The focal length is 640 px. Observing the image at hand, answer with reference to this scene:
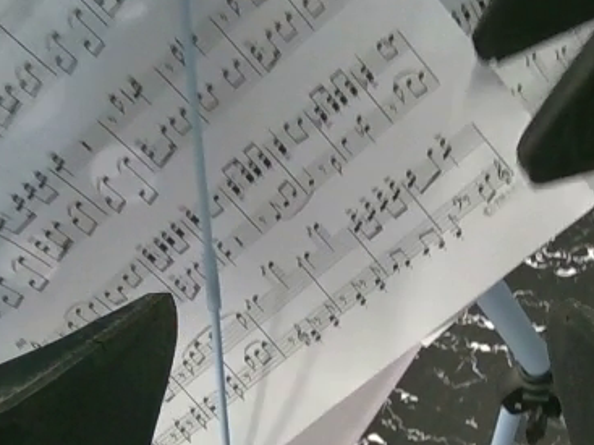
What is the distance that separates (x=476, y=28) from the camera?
0.650 ft

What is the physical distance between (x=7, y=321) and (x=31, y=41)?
9.3 centimetres

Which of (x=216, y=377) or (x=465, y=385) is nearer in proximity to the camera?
(x=216, y=377)

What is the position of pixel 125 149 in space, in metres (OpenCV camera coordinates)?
(-0.054, -0.023, 0.209)

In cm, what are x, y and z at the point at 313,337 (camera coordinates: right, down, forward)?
(0.6, 4.2, 23.3)

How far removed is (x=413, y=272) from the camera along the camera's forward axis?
222mm

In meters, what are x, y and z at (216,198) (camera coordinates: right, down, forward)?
(-0.027, -0.008, 0.221)

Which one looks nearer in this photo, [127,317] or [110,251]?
[127,317]

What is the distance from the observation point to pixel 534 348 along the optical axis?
1.165 ft

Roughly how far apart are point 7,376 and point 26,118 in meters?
0.119

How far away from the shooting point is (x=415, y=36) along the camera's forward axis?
21.1 centimetres

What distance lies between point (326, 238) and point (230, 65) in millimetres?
66

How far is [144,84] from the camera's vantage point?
0.202 metres

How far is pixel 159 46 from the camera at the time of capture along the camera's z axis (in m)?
0.199

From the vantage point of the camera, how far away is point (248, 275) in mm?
231

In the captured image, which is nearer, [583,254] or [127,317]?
[127,317]

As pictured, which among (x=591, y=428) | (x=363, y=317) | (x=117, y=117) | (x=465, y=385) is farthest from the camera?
(x=465, y=385)

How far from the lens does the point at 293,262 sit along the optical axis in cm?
22.7

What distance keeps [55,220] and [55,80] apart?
0.045 metres

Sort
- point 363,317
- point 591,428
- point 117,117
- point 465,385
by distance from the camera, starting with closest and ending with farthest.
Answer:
point 591,428 → point 117,117 → point 363,317 → point 465,385

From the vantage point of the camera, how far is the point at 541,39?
0.642 ft

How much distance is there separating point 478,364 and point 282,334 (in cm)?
57.8

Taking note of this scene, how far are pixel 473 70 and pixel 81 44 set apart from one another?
12.6 cm
